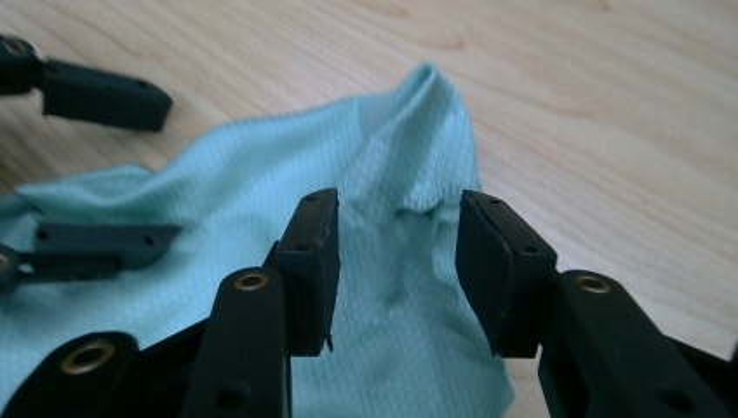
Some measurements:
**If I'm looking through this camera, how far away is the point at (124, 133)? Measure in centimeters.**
The depth is 16.4 centimeters.

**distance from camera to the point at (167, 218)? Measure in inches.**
It's roughly 5.6 inches from the lens.

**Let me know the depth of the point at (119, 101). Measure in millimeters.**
146 millimeters.

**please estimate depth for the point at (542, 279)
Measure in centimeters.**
7.0 centimeters.

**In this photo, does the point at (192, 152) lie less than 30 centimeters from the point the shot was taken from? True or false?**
True.

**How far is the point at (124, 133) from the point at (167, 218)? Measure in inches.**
About 2.1 inches.

